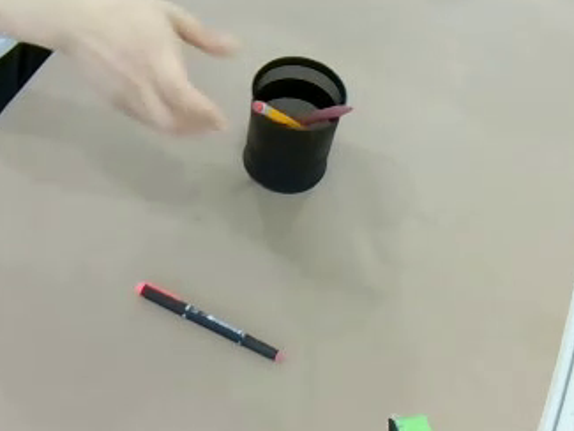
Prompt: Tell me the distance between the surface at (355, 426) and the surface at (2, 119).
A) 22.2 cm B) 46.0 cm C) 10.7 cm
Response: B) 46.0 cm

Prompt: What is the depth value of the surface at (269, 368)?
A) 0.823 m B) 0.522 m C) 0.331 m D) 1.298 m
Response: B) 0.522 m

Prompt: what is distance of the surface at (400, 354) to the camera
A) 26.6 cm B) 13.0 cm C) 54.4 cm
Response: C) 54.4 cm

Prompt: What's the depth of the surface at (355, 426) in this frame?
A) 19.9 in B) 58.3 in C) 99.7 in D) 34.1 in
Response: A) 19.9 in

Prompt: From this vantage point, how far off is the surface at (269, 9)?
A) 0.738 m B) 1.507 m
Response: A) 0.738 m

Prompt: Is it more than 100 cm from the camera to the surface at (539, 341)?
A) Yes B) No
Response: B) No

